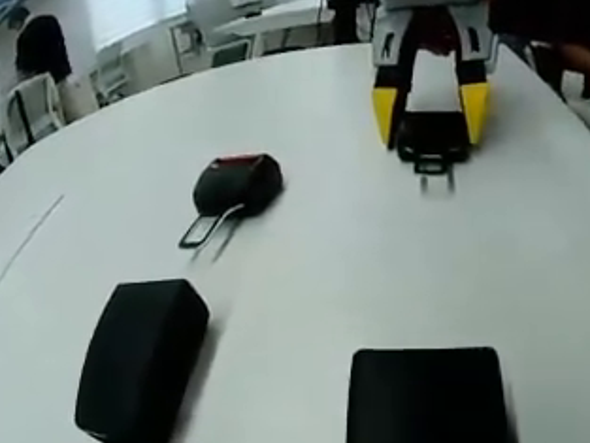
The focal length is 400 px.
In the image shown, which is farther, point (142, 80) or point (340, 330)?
point (142, 80)

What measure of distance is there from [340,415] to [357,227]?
11.5 centimetres

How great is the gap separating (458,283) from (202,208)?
170mm

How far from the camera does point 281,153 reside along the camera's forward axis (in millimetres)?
330

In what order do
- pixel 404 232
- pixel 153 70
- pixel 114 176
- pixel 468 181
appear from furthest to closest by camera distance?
pixel 153 70, pixel 114 176, pixel 468 181, pixel 404 232

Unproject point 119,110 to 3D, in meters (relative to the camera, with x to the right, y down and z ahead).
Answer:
(-0.362, -0.237, 0.731)

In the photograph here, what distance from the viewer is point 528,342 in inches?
5.43

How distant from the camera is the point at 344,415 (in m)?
0.136

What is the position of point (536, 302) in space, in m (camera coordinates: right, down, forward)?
(0.108, 0.034, 0.153)

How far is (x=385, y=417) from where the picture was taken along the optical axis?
0.097m

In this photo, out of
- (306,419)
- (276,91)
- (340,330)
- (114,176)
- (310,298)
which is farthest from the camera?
(276,91)

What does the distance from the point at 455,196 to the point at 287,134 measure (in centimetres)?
18.1

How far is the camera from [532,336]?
140 millimetres

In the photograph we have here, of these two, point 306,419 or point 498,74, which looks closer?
point 306,419

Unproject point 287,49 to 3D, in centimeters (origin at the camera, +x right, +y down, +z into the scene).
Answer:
(-12.0, -111.5, 244.3)

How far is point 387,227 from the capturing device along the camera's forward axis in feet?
0.723

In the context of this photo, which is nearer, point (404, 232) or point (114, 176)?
point (404, 232)

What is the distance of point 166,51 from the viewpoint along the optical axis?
4306 millimetres

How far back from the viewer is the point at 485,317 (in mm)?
154

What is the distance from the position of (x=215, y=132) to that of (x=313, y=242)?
0.242m

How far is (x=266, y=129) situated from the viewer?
38.7 cm

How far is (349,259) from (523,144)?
18.5cm

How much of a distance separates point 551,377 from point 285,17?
6.766 feet
